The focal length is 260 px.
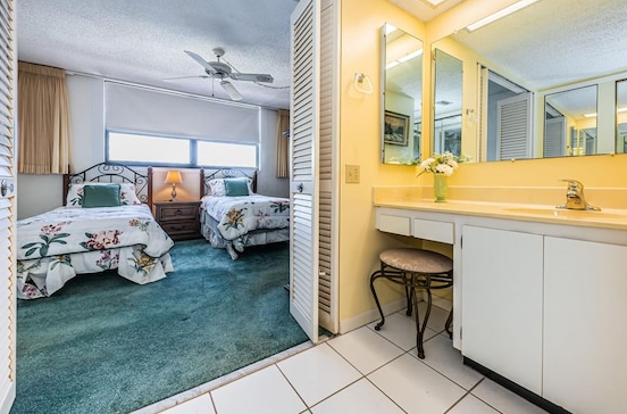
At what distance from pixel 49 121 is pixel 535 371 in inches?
214

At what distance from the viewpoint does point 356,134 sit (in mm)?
1702

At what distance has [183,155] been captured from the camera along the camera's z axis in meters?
4.71

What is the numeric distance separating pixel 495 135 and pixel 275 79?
3.11 metres

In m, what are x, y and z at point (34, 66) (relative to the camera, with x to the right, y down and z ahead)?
(-3.66, -1.85, 3.34)

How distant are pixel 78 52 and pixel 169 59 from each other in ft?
3.36

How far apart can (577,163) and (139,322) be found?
2.95 meters

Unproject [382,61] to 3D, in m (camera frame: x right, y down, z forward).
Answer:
(0.48, -1.02, 1.79)

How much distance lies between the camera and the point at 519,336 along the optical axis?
45.7 inches

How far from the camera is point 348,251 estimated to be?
1.73 meters

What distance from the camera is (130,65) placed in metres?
3.39

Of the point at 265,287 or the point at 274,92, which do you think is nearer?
the point at 265,287

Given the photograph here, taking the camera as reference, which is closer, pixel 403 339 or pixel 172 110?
pixel 403 339

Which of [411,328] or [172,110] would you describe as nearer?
[411,328]

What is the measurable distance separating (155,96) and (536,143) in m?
5.03

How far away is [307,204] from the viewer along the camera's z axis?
1657mm

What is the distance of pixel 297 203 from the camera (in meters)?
1.80

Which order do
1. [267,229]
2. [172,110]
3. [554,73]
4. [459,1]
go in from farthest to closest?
1. [172,110]
2. [267,229]
3. [459,1]
4. [554,73]

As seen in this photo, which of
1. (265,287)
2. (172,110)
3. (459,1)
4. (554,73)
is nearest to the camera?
(554,73)

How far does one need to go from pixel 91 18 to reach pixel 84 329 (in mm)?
2781

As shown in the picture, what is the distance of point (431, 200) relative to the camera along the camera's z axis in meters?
2.07

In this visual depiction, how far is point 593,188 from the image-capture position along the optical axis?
1405mm

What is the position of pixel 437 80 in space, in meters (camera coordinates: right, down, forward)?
(0.99, -1.02, 2.03)
